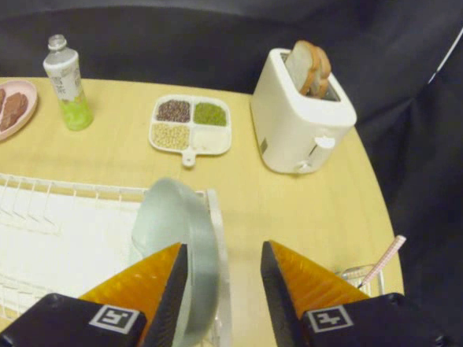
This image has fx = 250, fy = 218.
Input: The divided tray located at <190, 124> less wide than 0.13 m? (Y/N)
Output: N.
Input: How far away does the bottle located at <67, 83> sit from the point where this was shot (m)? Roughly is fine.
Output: 0.36 m.
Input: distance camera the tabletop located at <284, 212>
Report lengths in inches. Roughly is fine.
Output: 18 in.
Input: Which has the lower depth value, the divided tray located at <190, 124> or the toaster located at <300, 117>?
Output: The toaster.
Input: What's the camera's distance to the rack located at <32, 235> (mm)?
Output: 294 mm.
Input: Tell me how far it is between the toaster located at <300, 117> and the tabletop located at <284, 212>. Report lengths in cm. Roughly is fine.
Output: 20 cm.
